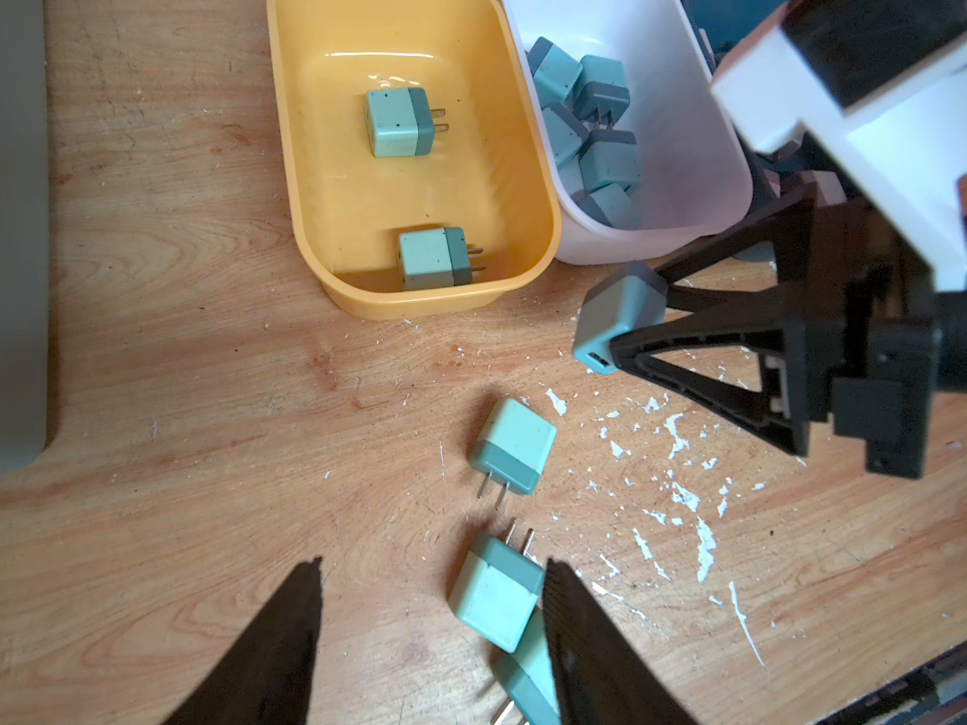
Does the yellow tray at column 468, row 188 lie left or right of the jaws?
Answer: Right
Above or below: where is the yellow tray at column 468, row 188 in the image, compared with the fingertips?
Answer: Above
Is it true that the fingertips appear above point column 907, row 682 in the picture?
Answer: Yes
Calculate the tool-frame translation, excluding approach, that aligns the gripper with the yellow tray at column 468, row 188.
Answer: Right by 33 millimeters, up by 50 millimeters
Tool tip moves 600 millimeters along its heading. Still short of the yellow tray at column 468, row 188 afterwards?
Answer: No
